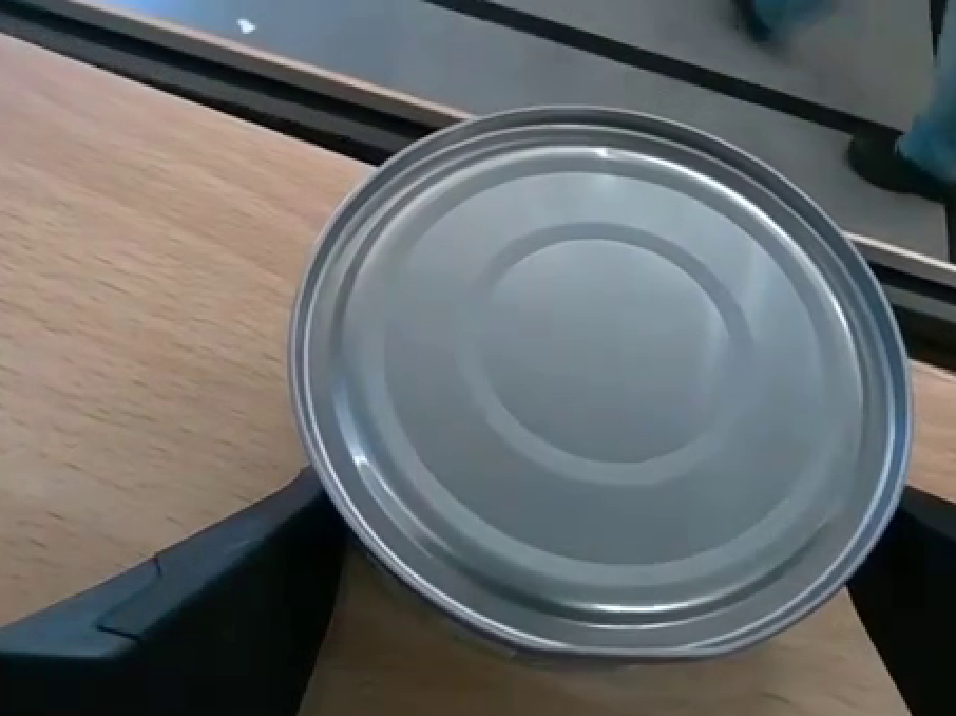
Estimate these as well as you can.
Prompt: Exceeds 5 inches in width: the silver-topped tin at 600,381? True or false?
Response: False.

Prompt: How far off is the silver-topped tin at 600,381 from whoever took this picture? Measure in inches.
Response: Approx. 3.7 inches.

